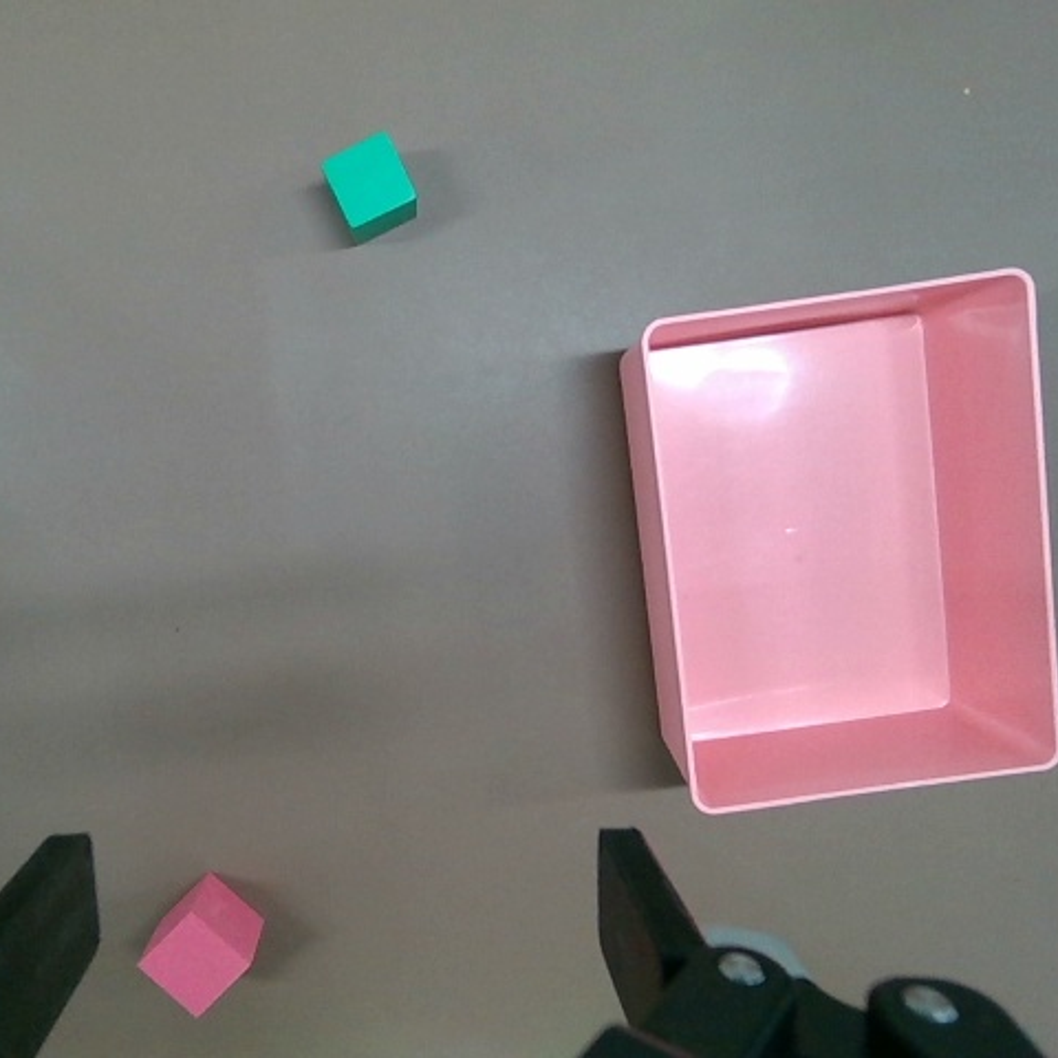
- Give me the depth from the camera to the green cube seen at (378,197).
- approximately 22.1 inches
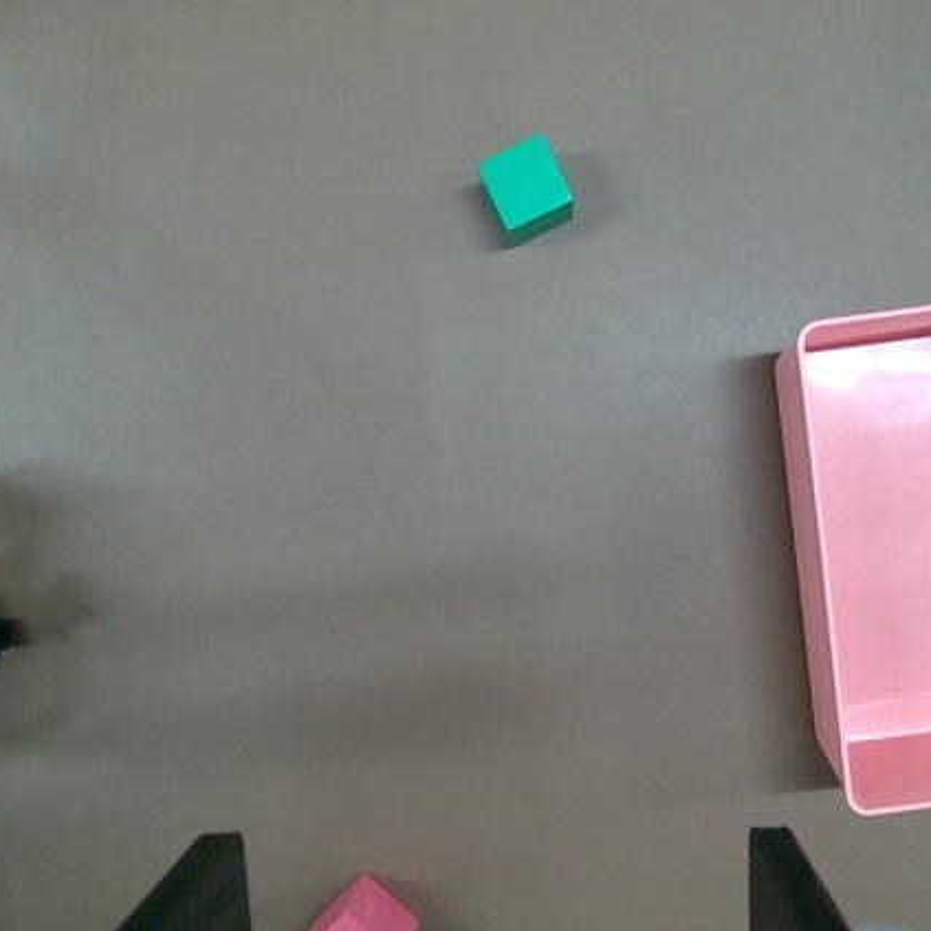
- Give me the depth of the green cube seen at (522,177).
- approximately 22.0 inches
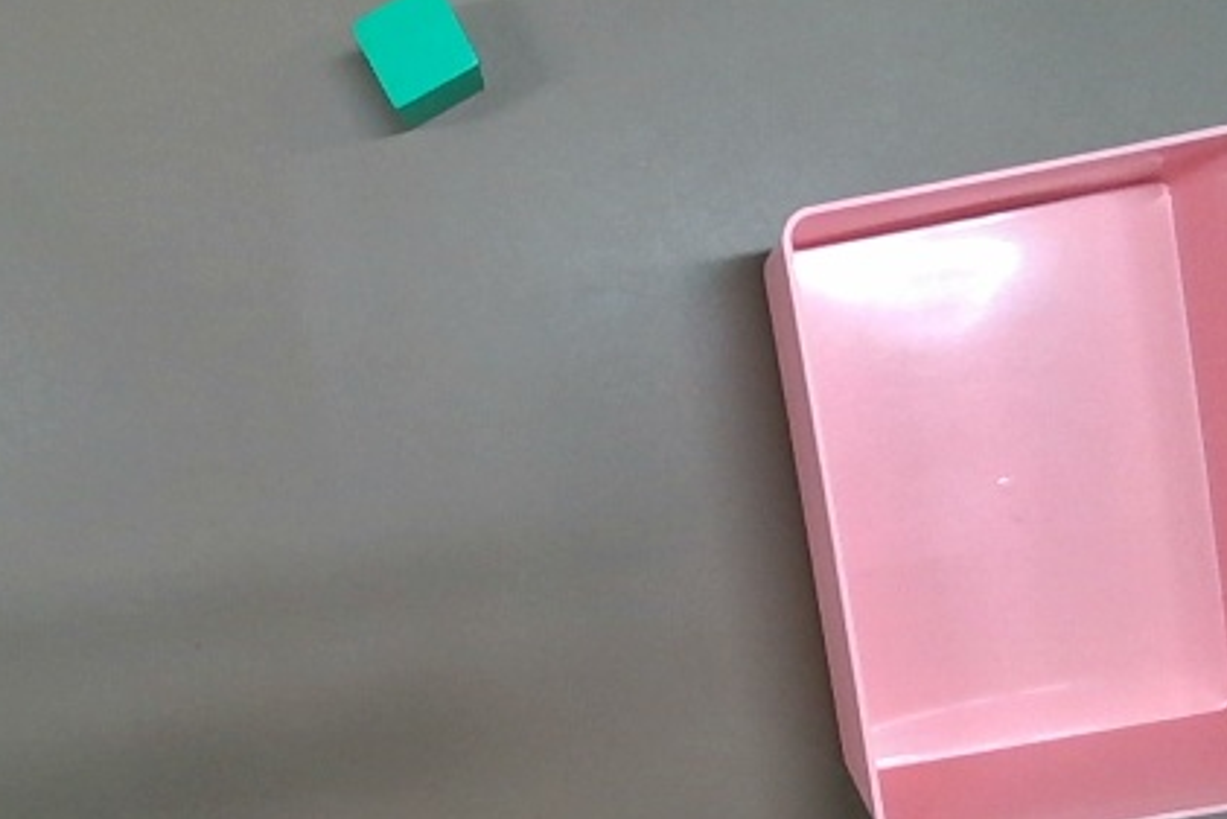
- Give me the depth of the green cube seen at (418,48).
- approximately 22.1 inches
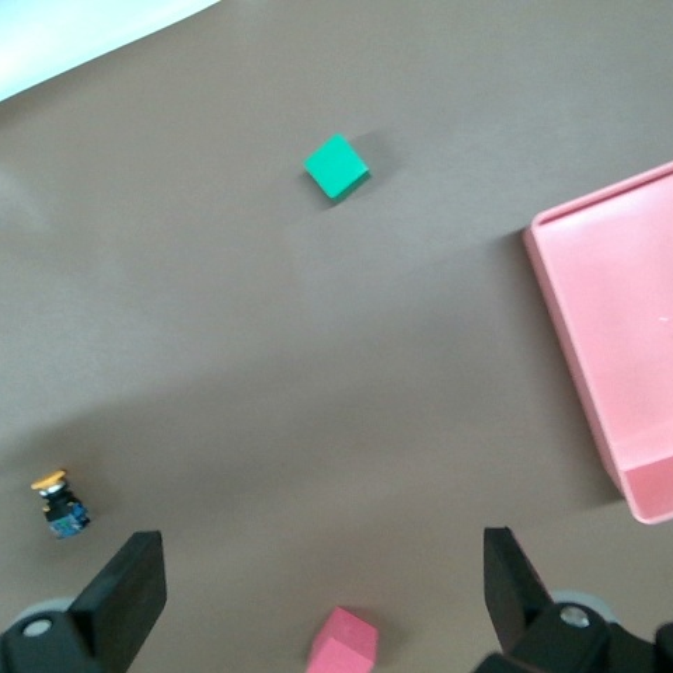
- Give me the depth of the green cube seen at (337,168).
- approximately 21.8 inches
